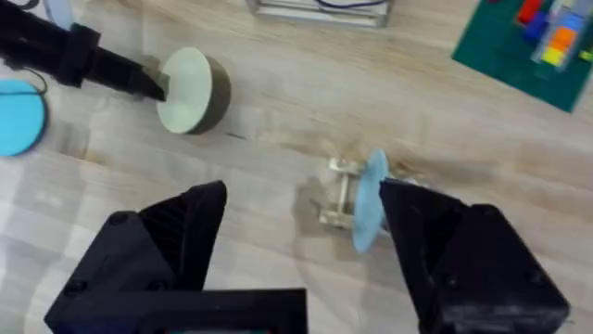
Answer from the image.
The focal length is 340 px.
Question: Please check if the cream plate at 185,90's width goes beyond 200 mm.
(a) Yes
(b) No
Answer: b

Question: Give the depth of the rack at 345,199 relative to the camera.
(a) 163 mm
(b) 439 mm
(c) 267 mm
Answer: b

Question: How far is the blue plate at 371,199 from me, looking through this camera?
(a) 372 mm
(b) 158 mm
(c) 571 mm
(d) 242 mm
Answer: a

